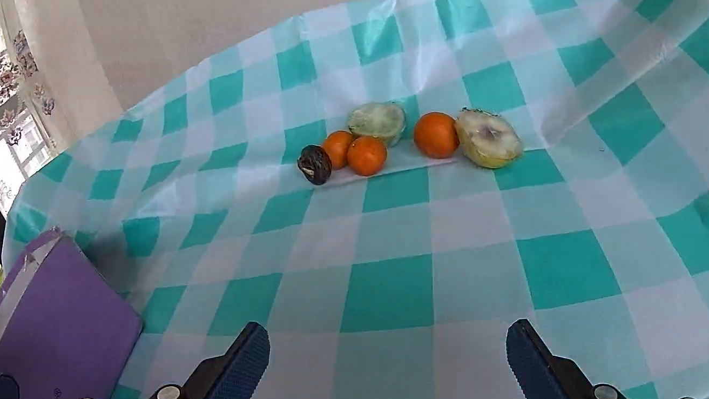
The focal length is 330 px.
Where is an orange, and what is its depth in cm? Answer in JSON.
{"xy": [434, 136], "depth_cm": 29.0}
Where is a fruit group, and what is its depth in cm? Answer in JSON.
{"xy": [491, 143], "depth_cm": 26.1}
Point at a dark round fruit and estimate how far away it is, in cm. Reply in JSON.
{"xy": [314, 160], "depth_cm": 31.4}
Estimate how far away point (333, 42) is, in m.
0.363
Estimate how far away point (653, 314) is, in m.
0.142
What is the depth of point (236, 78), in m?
0.397
